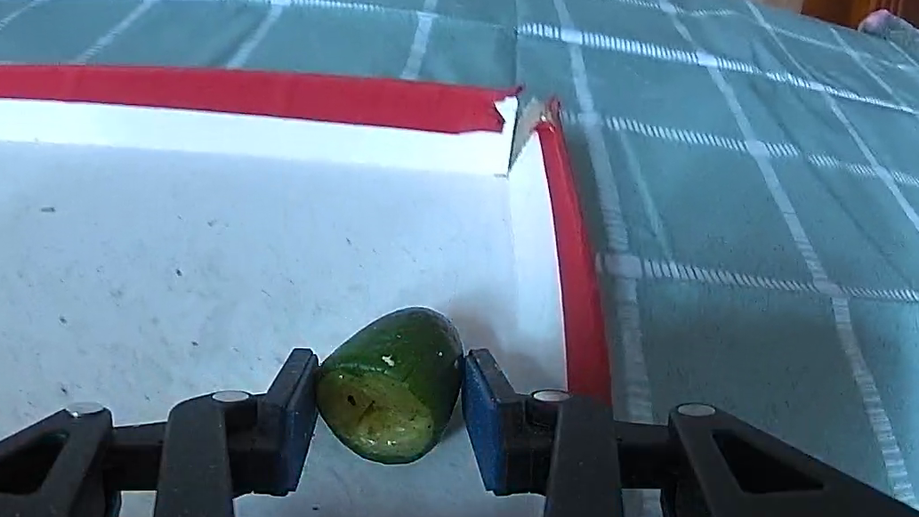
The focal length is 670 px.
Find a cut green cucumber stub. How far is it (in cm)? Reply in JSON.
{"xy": [388, 386], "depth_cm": 12.7}
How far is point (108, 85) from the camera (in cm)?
24.6
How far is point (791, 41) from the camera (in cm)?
43.9
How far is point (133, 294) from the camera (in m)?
0.193
